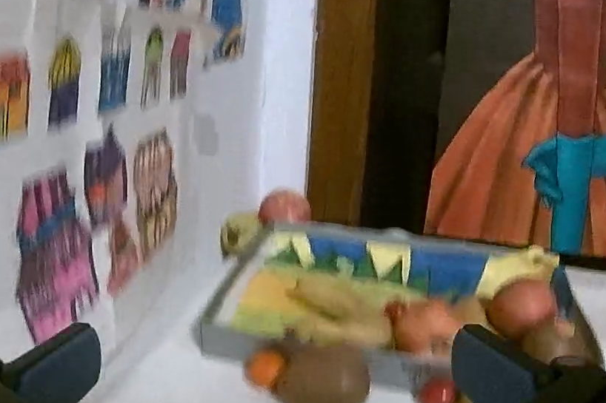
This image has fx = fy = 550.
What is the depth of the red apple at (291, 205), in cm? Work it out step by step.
Actual size ≈ 6.4 cm
Edge pixels: (259, 207), (309, 205)
Size in the image = √((309 - 259)² + (207 - 205)²) = 50 px
Distance from the camera = focal length · actual size / size in the image = 550 · 6.4 / 50 = 70.4 cm
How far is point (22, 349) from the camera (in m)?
0.302
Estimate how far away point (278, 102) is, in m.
0.727
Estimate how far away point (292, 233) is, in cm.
66.5
